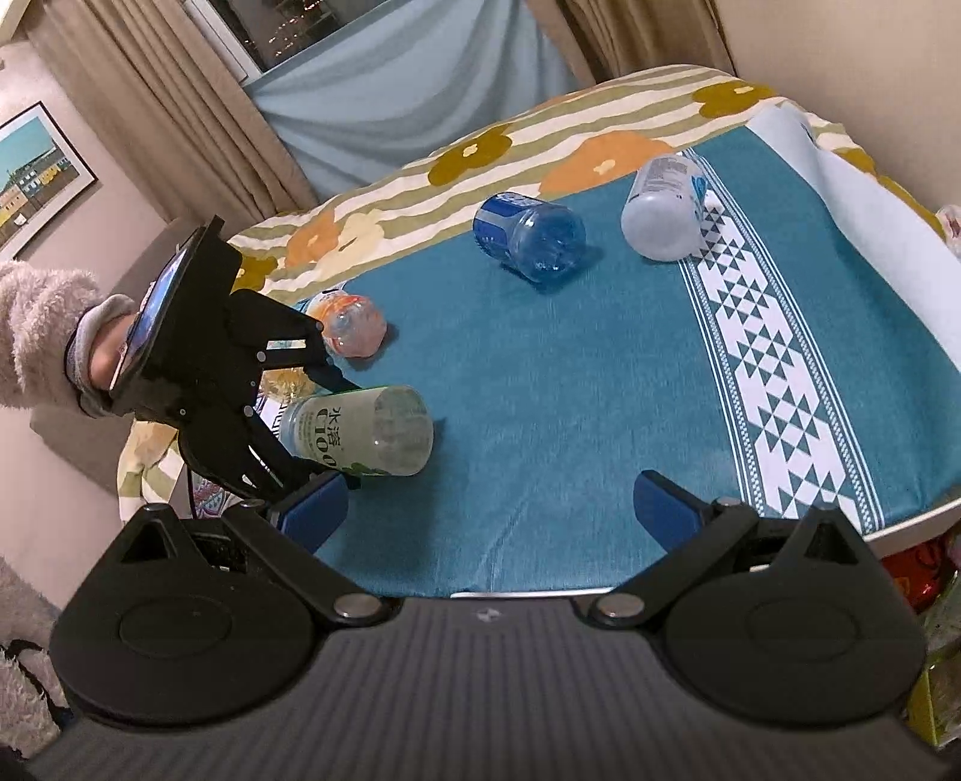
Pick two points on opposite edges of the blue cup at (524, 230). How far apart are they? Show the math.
Real size ≈ 10.6 cm
Opposite edges: (481, 204), (584, 267)
Apparent size = √((584 − 481)² + (267 − 204)²) = 121 px
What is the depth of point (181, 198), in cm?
149.0
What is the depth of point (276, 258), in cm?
139.2
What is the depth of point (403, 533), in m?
0.283
